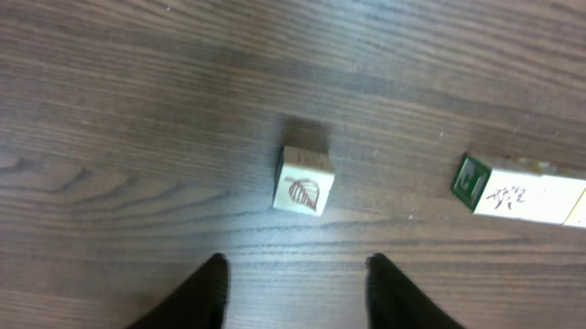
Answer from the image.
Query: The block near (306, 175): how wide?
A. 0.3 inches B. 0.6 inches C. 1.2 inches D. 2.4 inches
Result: C
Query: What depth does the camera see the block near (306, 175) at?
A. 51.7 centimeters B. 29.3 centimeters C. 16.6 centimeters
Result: C
